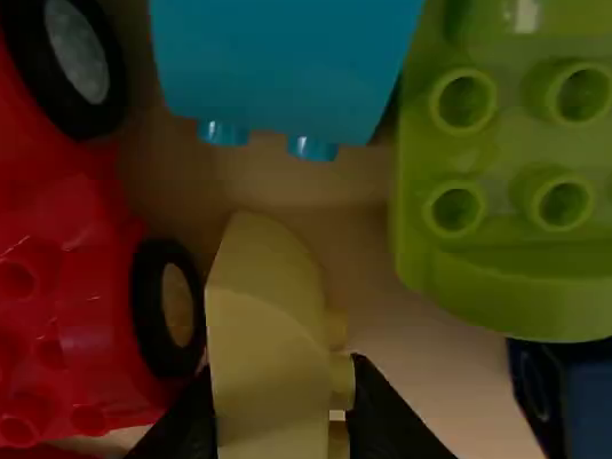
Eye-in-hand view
If something were placed exactly halfway between the blue curved block seen at column 286, row 33 and the green curved block seen at column 458, row 267, would it appear to the right of the blue curved block seen at column 286, row 33? Answer: yes
If the blue curved block seen at column 286, row 33 were shoved straight away from the green curved block seen at column 458, row 267, which way would it slide in the camera's view, right or left? Answer: left
